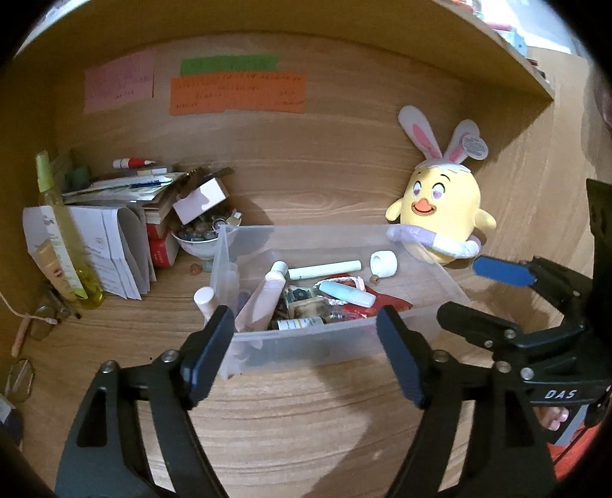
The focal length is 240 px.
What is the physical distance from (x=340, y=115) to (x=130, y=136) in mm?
345

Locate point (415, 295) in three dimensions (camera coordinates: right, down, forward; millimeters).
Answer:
(155, 67, 302)

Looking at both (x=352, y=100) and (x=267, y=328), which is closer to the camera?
(x=267, y=328)

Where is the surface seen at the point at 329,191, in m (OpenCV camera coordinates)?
(0.042, -0.100, 0.408)

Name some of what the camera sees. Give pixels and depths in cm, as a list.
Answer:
- wooden desk [291, 421]: 16.6 cm

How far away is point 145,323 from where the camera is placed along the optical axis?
0.228 metres

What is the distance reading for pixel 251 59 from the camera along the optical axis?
255 mm

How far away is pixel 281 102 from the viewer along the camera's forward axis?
1.005 ft

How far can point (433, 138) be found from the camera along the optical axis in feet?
1.109

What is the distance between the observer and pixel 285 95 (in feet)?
0.987

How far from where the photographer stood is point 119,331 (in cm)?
20.7

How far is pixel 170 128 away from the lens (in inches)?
11.20

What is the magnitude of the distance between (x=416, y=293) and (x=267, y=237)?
8.60 inches

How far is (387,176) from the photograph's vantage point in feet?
1.352

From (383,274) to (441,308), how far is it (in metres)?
0.206

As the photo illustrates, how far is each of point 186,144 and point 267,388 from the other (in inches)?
13.71

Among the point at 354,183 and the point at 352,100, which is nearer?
the point at 352,100

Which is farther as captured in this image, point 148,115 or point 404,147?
point 404,147
